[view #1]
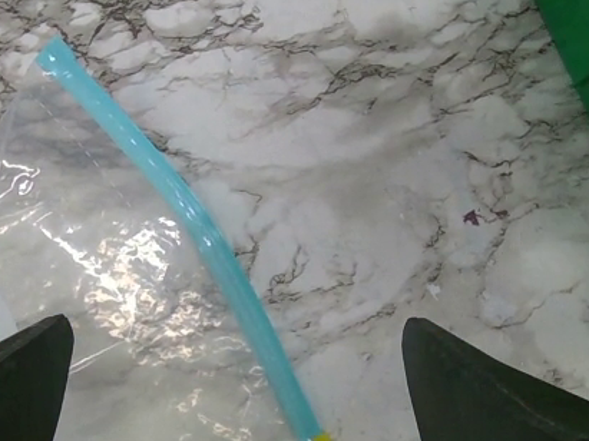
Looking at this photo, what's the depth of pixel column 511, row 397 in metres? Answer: 0.090
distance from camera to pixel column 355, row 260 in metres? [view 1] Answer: 0.312
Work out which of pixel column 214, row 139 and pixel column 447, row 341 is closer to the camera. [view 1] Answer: pixel column 447, row 341
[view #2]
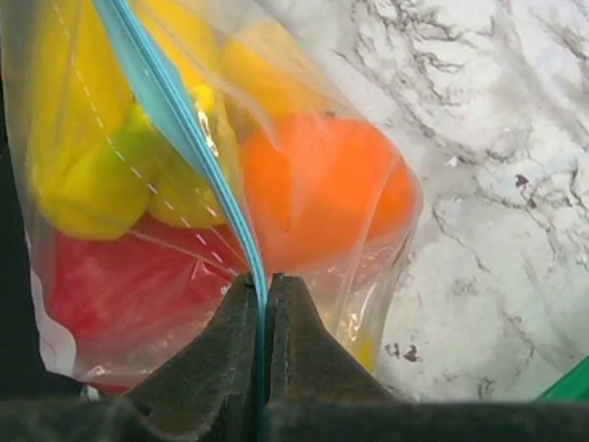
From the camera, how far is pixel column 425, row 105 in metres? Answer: 0.441
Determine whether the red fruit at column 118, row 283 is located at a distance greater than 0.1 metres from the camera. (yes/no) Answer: yes
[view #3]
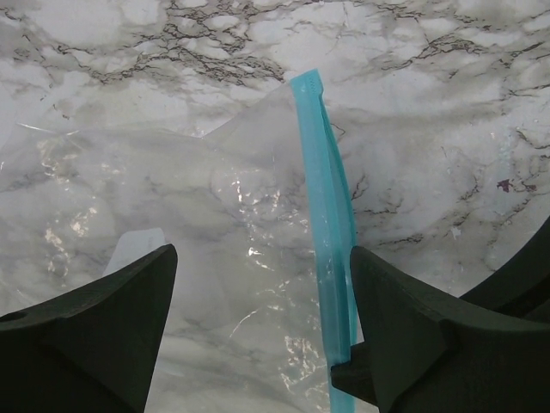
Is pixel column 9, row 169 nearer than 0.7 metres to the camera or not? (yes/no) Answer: yes
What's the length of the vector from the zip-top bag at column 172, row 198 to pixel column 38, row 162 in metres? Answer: 0.124
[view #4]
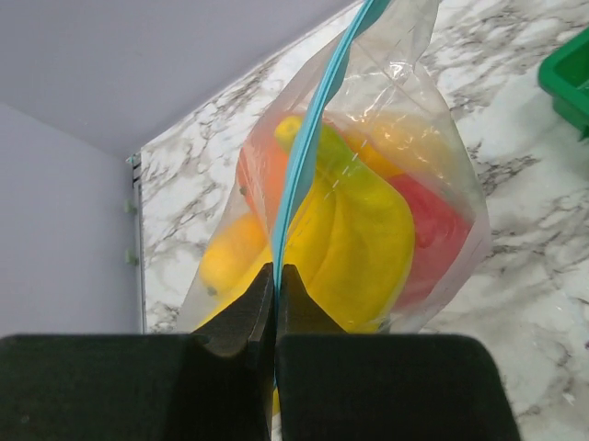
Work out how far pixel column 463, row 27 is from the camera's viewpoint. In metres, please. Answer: 0.422
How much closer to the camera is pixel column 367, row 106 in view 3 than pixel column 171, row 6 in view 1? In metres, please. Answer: 0.094
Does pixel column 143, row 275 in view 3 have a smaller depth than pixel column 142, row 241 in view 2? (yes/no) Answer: yes
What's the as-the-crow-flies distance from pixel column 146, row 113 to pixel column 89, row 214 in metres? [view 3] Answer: 0.098
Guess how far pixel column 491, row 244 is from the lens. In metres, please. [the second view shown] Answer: 0.399
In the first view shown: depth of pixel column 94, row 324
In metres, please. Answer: 0.300
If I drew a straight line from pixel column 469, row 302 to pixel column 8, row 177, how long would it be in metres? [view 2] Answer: 0.333
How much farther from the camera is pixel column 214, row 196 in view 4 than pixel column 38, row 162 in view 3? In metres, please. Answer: 0.265
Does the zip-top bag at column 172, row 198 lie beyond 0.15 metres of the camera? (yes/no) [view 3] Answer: yes
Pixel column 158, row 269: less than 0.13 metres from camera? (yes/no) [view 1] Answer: no
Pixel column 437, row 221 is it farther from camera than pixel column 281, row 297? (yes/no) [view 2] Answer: yes
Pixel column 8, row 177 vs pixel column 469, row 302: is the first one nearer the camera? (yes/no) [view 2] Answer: no
